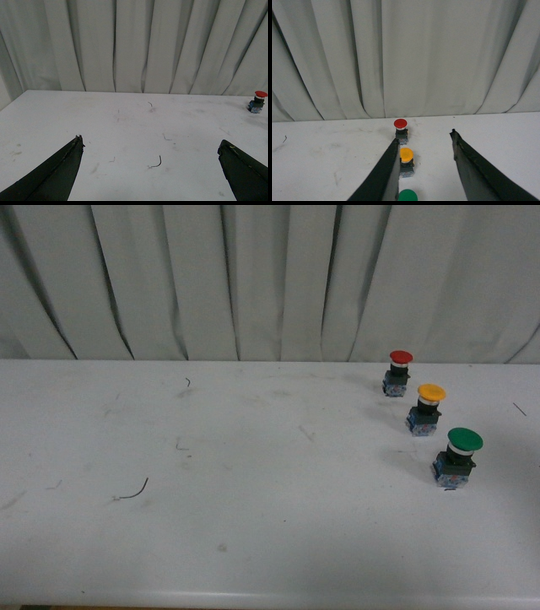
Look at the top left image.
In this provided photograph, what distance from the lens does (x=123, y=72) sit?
63.9 centimetres

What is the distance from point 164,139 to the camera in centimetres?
47.4

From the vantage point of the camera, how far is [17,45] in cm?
57.4

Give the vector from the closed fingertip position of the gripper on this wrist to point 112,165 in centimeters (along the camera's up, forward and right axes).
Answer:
(-12.6, 29.0, -6.0)

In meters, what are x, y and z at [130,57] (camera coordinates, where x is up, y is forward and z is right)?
(0.163, 0.603, -0.012)

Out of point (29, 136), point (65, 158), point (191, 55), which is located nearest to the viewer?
point (65, 158)

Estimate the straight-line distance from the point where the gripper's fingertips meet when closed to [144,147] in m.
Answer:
0.36

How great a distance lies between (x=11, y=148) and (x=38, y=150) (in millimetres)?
71

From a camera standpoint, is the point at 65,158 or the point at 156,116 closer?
the point at 65,158

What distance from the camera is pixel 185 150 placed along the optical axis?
44.1 cm

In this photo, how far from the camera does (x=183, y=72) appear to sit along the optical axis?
0.64 metres

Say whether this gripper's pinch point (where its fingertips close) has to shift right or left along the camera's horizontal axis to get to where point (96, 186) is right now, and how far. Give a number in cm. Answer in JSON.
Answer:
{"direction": "left", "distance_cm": 8.8}

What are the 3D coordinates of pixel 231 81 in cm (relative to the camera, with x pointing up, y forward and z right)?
(8.6, 66.4, 39.1)

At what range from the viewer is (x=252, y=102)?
0.60 m

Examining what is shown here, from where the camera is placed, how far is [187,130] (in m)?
0.51

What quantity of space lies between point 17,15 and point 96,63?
0.28m

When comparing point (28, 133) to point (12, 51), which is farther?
point (12, 51)

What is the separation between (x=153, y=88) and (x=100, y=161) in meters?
0.39

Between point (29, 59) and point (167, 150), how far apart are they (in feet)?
1.89

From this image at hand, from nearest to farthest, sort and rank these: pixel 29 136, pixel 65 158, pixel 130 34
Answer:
pixel 65 158 → pixel 29 136 → pixel 130 34

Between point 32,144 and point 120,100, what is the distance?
12.77 inches

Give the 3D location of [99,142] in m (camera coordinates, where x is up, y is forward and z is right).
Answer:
(-0.107, 0.456, -0.095)

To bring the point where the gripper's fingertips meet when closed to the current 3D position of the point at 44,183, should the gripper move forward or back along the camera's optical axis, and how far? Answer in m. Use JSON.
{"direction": "back", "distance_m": 0.037}

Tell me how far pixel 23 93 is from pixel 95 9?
446mm

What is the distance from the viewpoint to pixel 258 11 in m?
0.51

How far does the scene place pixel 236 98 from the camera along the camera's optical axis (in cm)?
69.9

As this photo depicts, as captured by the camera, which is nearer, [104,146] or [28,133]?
[104,146]
